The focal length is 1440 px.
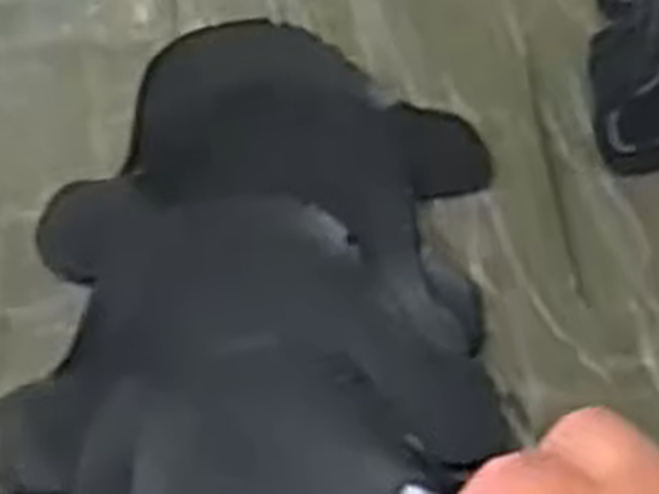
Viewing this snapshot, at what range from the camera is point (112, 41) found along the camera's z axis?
0.493 m

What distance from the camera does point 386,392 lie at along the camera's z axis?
420 millimetres

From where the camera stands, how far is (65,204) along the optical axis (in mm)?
443

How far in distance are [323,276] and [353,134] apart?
0.054 m

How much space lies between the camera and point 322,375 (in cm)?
42.1

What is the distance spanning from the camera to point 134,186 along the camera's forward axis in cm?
44.4

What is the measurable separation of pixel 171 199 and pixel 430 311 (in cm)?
8.5

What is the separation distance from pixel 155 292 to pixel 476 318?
0.097 m

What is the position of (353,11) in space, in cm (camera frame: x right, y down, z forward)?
(0.8, -8.3, 50.5)

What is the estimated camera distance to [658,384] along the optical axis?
0.436m

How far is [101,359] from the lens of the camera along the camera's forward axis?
0.417 meters

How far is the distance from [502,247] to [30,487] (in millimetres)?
164

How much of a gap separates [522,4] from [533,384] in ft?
0.489

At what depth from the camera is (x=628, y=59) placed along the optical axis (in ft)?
1.612

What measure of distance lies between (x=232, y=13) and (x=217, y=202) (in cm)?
9.3

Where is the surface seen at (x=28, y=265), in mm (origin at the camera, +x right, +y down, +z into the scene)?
(-93, 6, 442)

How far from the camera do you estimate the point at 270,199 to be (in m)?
0.445

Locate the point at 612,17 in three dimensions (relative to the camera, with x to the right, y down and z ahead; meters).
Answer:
(0.097, -0.079, 0.503)
